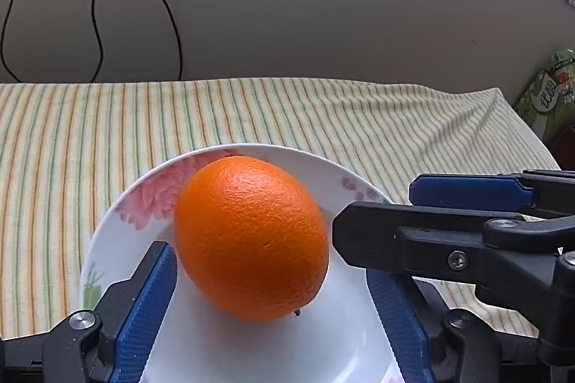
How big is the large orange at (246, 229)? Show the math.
True span: about 7.0 cm
Endpoints: (209, 164), (293, 311)
Span in the image = sqrt((293 - 209)^2 + (311 - 164)^2) = 169 px
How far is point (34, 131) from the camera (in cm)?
21.5
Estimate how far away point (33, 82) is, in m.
0.391
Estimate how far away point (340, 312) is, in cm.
18.2
